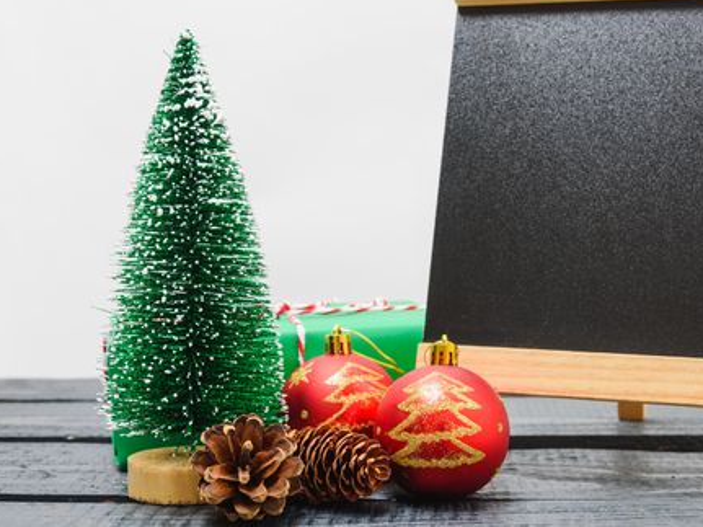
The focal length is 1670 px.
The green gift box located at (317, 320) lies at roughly 941 mm from the camera.
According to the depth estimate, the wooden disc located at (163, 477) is 770 mm from the camera.
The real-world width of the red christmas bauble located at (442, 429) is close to 60 mm.
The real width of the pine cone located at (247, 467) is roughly 48 mm.
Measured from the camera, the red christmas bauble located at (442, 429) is 748 mm away.
